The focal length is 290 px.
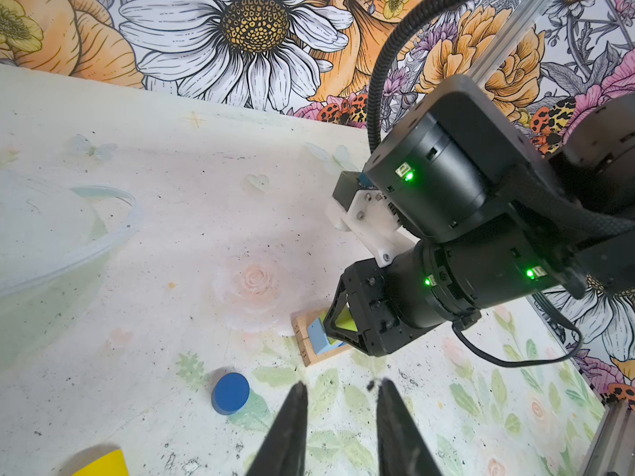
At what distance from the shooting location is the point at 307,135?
1.915 feet

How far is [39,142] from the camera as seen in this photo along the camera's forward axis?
34.6 cm

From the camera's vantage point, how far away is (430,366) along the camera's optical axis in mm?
398

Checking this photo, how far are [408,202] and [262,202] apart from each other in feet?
1.031

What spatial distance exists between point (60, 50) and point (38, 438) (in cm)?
41.9

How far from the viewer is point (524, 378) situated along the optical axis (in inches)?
18.33

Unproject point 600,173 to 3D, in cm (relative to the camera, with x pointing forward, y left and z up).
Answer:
(12.2, -12.9, 2.8)

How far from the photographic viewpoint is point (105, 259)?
12.10 inches

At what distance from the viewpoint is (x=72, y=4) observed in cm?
37.2

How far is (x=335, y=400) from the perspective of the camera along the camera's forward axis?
32.0 cm

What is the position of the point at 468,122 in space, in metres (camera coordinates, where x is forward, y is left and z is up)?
(0.124, -0.067, 0.048)

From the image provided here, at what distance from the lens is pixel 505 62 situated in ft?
2.221

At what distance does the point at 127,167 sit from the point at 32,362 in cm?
21.1

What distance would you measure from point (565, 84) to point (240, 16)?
0.667 metres

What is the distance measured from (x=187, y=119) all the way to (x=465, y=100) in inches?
17.50

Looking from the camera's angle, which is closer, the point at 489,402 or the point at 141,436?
the point at 141,436

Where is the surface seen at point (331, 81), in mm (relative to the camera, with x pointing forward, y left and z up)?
(589, -30, 296)

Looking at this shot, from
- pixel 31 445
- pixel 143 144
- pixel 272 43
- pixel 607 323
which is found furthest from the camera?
pixel 607 323

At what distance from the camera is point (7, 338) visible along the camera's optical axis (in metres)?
0.248

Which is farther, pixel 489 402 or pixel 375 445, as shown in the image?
pixel 489 402

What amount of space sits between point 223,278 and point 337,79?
446 millimetres

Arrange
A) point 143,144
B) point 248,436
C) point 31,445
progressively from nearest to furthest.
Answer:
point 31,445, point 248,436, point 143,144

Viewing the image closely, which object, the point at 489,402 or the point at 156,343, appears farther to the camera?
the point at 489,402
